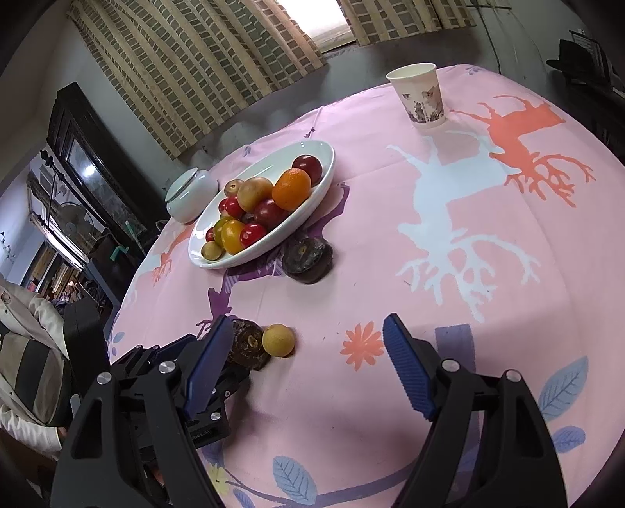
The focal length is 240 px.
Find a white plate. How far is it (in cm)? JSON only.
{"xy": [276, 163], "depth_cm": 39.7}
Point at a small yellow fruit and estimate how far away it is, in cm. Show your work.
Location: (278, 339)
Opposite edges: (262, 340), (295, 340)
Apparent span = 295 − 262 = 33 px
Physical span ≈ 2.5 cm
Distance from the camera = focal length × physical span ÷ apparent span = 240 × 2.5 ÷ 33 = 18.2 cm
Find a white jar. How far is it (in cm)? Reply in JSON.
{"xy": [190, 194], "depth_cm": 46.5}
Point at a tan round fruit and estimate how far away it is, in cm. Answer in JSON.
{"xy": [211, 251], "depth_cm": 29.7}
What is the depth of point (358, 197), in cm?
25.5
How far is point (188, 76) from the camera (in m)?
0.78
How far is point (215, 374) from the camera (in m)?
0.09
